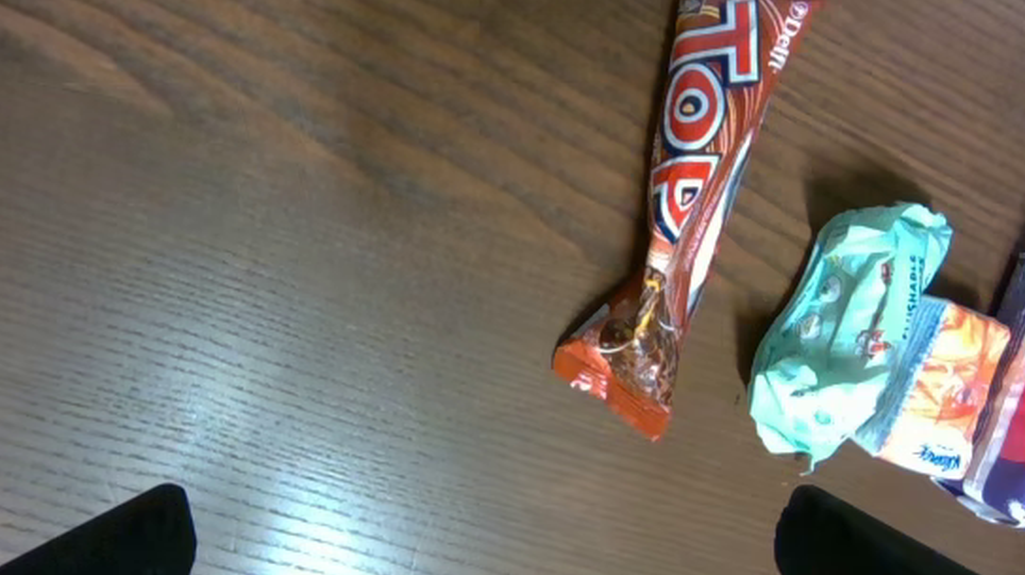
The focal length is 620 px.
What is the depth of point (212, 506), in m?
0.24
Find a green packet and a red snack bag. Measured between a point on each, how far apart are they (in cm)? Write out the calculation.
Green packet: at (833, 342), depth ~ 24.1 cm
Red snack bag: at (740, 17), depth ~ 21.0 cm
Gap in the image plane ~ 12.4 cm
Depth gap = 24.1 - 21.0 = 3.1 cm
Total distance = sqrt(gap in the image plane**2 + depth gap**2) = sqrt(12.4**2 + 3.1**2) = 12.8 cm
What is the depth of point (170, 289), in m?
0.22
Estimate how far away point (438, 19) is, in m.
0.22
